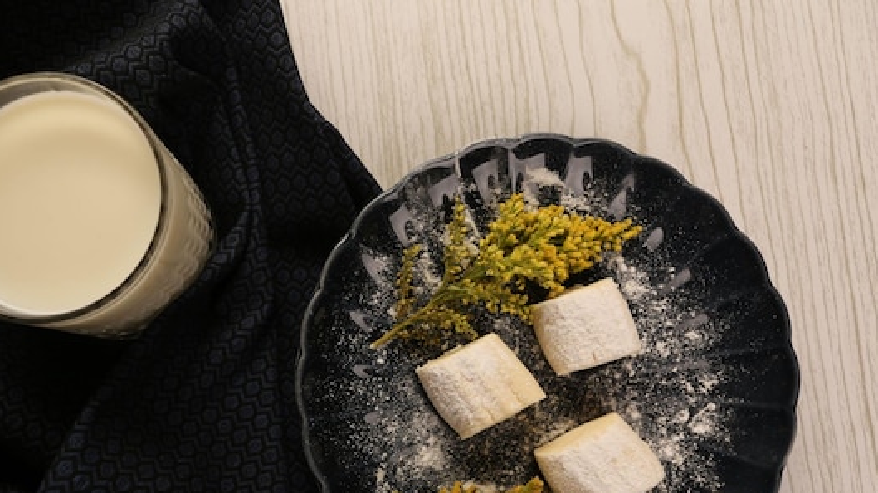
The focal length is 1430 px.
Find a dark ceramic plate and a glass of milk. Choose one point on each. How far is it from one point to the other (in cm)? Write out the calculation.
Dark ceramic plate: at (661, 389), depth ≈ 51.8 cm
Glass of milk: at (60, 209), depth ≈ 47.1 cm
Gap across the image ≈ 21.5 cm
Depth gap = 51.8 - 47.1 = 4.7 cm
Distance = √(gap across the image² + depth gap²) = √(21.5² + 4.7²) = 22.0 cm
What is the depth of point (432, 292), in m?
0.52
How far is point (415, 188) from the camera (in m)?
0.51
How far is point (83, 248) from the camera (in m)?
0.47
